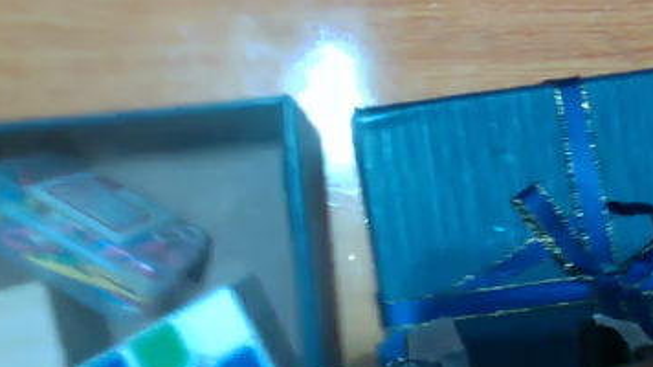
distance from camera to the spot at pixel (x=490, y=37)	32cm
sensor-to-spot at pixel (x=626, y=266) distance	28cm
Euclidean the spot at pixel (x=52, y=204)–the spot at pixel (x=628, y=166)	19cm
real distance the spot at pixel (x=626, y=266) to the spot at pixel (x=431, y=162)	8cm
